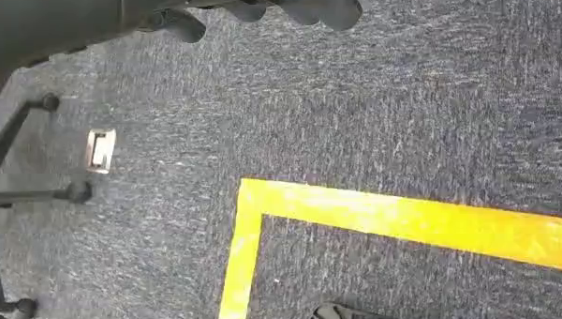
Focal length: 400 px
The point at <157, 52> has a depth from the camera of 0.988 meters.
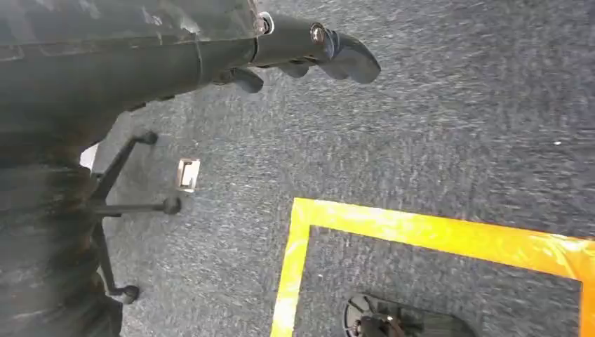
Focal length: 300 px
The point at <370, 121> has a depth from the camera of 0.684 meters.
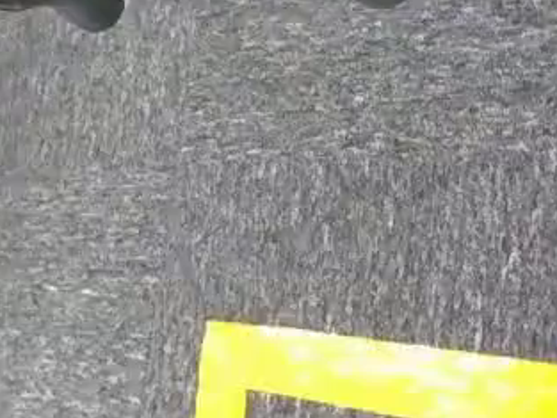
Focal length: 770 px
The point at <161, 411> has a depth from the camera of 0.770 meters.
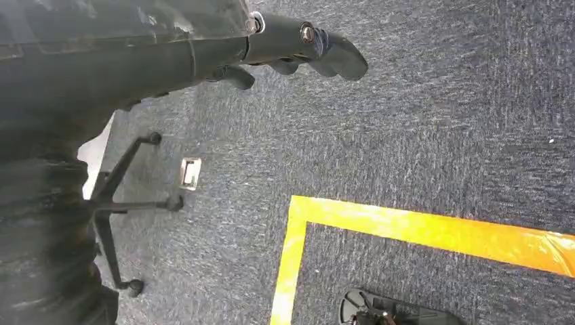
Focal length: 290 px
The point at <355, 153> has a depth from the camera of 0.676 meters.
